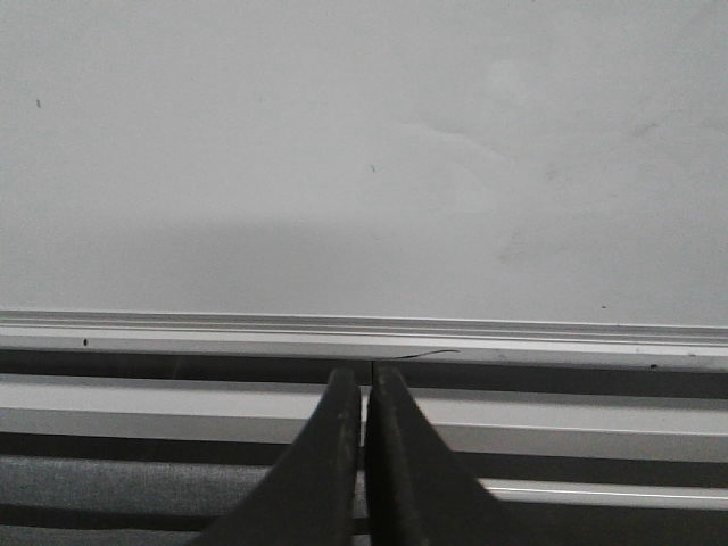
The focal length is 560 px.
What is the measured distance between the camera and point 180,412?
21.3cm

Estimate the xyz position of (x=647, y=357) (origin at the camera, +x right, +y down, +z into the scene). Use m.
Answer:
(0.101, 0.038, 0.202)

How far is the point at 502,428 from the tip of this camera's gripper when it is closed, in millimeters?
105

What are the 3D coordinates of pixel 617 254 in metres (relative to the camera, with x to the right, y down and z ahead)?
(0.093, 0.001, 0.209)

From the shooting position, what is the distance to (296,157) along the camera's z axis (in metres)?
0.20

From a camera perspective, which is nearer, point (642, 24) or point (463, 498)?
point (463, 498)

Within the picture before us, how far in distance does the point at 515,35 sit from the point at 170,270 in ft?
0.52

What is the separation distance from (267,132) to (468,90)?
70mm

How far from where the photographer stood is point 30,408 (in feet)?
0.71

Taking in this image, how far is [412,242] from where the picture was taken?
0.704ft

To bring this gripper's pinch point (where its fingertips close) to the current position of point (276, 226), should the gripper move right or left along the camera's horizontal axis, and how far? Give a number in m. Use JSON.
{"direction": "left", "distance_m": 0.034}

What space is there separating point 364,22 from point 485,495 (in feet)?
0.47

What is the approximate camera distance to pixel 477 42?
0.17 meters

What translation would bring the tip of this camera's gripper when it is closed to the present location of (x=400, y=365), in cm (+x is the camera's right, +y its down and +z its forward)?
(1.4, 1.0, 9.2)

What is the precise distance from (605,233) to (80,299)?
214 millimetres

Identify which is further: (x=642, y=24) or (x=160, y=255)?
(x=160, y=255)

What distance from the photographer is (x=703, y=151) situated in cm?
18.4

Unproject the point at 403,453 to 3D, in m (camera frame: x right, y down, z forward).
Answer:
(0.006, 0.029, 0.081)

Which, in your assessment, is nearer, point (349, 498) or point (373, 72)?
point (349, 498)

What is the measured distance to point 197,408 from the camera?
0.21m

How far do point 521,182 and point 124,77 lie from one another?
0.466 ft

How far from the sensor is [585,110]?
0.594 feet

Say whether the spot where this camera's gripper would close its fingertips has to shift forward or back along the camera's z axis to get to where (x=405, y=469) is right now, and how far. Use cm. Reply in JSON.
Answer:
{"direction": "back", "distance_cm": 4.0}

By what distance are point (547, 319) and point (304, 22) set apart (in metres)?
0.14

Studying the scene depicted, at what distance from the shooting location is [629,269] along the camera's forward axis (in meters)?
0.21

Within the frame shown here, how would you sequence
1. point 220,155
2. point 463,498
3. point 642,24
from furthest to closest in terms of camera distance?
point 220,155
point 642,24
point 463,498

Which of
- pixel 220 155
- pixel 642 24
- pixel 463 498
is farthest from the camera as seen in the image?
pixel 220 155
